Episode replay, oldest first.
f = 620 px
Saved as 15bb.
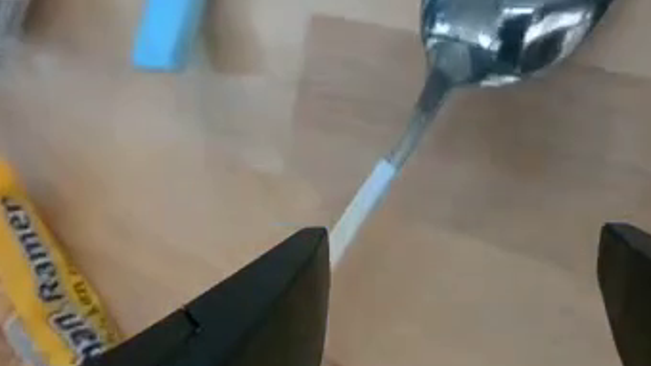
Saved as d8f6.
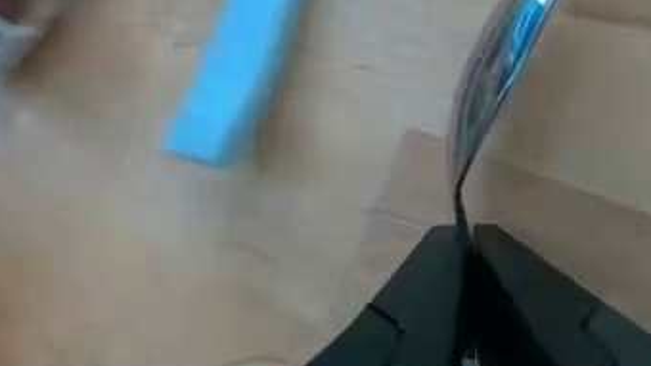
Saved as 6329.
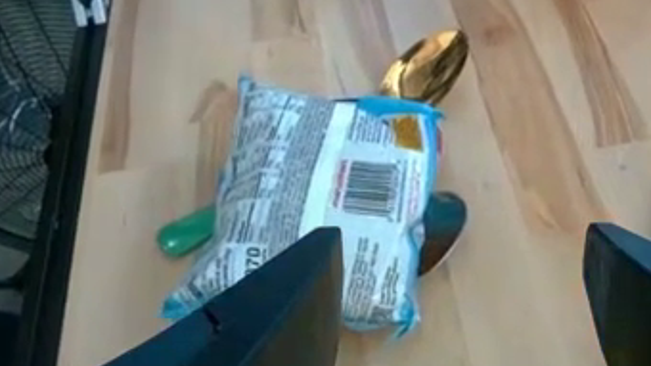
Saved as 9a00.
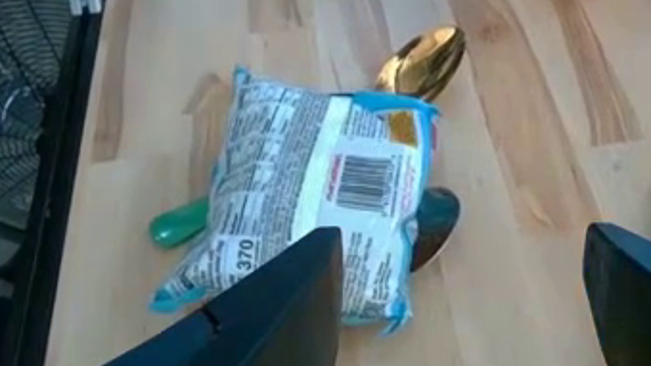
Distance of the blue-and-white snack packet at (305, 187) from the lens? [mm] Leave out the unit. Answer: 273
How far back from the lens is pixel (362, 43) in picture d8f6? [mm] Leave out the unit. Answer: 128
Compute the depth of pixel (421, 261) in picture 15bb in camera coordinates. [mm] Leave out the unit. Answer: 150
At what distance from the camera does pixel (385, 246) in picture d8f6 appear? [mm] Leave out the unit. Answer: 121
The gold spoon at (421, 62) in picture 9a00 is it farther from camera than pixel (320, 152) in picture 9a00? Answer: yes
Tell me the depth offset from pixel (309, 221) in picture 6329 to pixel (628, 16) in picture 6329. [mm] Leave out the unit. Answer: 114
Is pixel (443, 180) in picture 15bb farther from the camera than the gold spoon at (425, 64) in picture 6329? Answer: no
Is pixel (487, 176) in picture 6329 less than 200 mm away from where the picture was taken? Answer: no
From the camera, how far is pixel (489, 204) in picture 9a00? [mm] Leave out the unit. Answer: 319
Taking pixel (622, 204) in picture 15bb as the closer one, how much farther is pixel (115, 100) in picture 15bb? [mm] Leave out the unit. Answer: 75
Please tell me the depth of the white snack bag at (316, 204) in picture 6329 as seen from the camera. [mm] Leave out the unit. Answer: 270
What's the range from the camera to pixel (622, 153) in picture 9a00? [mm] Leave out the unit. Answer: 323
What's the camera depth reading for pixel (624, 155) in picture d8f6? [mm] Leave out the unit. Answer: 103
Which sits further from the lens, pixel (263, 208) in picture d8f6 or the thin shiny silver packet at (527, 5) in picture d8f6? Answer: pixel (263, 208) in picture d8f6
